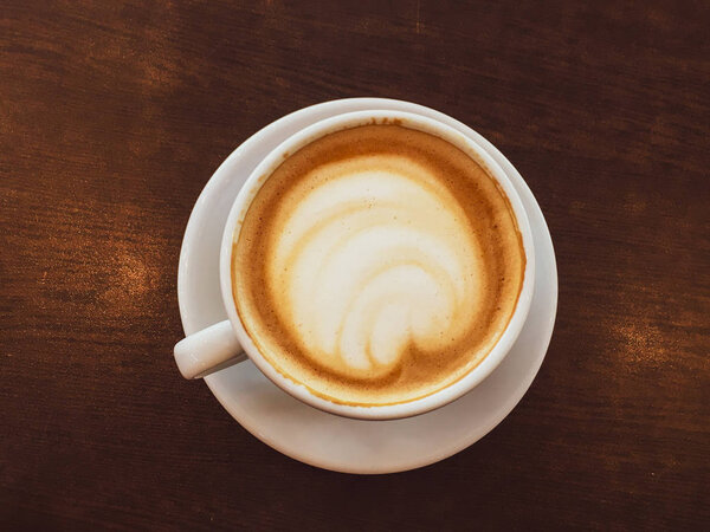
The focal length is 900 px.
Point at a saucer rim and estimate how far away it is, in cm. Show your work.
Location: (525, 201)
Endpoints: (288, 116), (469, 446)
Span in the image = sqrt((469 - 288)^2 + (446 - 116)^2) = 376 px
Real span ≈ 13.9 cm
Depth = focal length * real span / span in the image = 900 * 13.9 / 376 = 33.3 cm
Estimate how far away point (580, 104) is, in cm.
37.4
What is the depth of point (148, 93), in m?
0.370
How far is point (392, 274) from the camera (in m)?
0.319
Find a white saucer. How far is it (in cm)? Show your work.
Location: (320, 425)
Endpoints: (192, 212), (490, 428)
Span in the image = sqrt((490 - 192)^2 + (428 - 212)^2) = 368 px
Real span ≈ 13.7 cm
Depth = focal length * real span / span in the image = 900 * 13.7 / 368 = 33.5 cm
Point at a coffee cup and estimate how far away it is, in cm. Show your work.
Location: (398, 242)
Endpoints: (174, 352), (518, 200)
Span in the image = sqrt((518 - 174)^2 + (352 - 200)^2) = 376 px
Real span ≈ 13.3 cm
Depth = focal length * real span / span in the image = 900 * 13.3 / 376 = 31.8 cm
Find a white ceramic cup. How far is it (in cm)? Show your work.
Location: (241, 345)
Endpoints: (178, 363), (515, 193)
Span in the image = sqrt((515 - 178)^2 + (363 - 193)^2) = 377 px
Real span ≈ 13.0 cm
Depth = focal length * real span / span in the image = 900 * 13.0 / 377 = 31.0 cm
